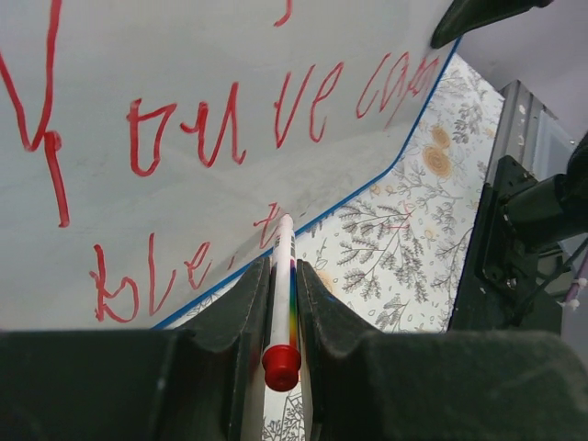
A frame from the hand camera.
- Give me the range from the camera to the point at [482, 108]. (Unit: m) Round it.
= 0.48
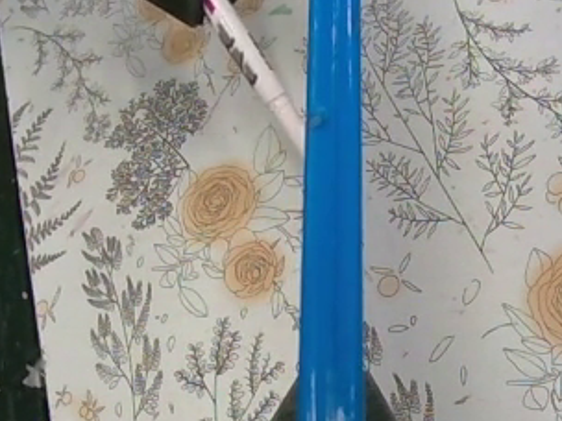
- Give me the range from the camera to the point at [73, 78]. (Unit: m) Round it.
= 0.43
